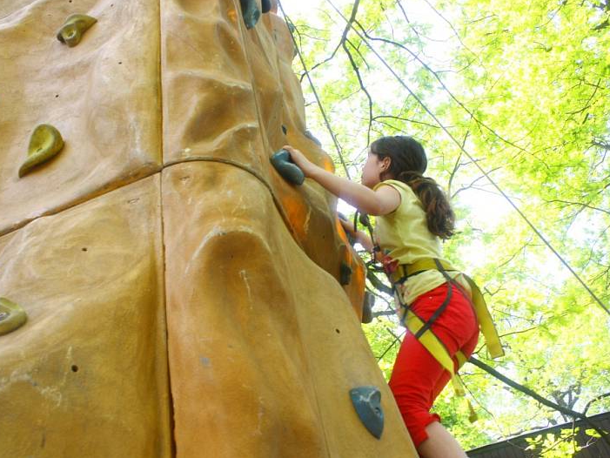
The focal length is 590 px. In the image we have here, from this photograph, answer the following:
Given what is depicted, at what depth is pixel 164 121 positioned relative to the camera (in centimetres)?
174

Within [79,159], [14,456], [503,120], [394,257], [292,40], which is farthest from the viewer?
[503,120]

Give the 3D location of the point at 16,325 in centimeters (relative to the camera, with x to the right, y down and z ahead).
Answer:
(-61, 20, 126)

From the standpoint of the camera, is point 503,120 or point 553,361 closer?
point 503,120

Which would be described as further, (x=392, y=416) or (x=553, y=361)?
(x=553, y=361)

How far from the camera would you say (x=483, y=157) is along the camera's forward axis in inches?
262

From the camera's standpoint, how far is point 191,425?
1263mm

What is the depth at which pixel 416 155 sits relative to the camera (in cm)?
286

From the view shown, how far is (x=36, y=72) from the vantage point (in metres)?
2.20

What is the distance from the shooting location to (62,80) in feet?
6.98

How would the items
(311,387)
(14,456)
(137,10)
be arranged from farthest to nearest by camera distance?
(137,10) → (311,387) → (14,456)

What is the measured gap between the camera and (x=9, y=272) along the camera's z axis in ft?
4.66

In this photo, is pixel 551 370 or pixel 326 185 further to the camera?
pixel 551 370

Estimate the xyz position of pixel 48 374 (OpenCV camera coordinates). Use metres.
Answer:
(-0.51, 0.29, 1.18)

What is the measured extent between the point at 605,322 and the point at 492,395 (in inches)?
174

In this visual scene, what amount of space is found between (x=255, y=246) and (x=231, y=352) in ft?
0.91

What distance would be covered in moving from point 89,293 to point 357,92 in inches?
249

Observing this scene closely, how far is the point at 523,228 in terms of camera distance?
288 inches

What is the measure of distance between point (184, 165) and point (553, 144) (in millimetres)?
5556

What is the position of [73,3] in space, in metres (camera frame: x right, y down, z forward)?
(-0.96, -0.93, 2.44)

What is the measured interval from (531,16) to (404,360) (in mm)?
5013

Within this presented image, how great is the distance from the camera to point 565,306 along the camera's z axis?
646 cm

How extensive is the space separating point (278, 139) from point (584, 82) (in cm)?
494
